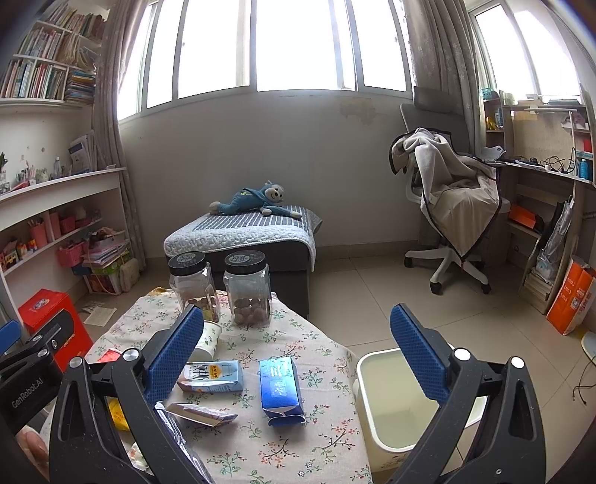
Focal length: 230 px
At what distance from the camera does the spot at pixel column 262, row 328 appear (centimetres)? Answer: about 49.9 centimetres
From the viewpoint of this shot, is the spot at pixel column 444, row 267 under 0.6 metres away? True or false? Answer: false
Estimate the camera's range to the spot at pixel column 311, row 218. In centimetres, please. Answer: about 114.1 centimetres
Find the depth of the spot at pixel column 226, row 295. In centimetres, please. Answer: about 62.0 centimetres
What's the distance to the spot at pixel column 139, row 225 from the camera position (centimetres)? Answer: about 130.7 centimetres
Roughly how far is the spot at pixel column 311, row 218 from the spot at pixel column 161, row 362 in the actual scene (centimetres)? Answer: about 109.2 centimetres
